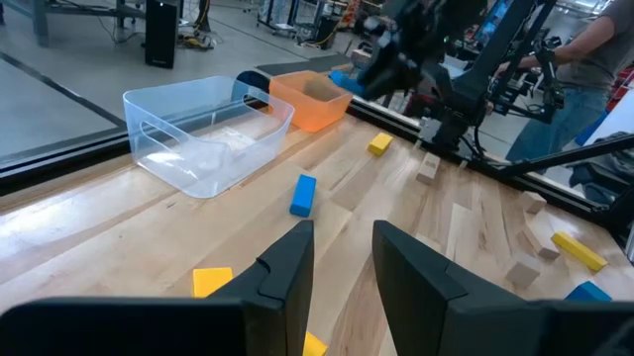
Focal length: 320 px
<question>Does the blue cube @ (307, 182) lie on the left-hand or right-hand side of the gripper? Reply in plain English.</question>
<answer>Left, judging by the image.</answer>
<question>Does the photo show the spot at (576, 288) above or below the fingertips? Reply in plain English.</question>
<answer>The spot at (576, 288) appears below the fingertips in the photo.</answer>
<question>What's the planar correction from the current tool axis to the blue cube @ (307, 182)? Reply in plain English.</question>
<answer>Go 0.027 meters to the left and 0.098 meters down.</answer>
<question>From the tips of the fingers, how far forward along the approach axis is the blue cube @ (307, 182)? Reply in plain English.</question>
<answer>0.320 meters more.</answer>
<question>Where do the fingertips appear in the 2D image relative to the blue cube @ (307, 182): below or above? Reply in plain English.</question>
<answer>The fingertips appear below the blue cube @ (307, 182) in the 2D image.</answer>
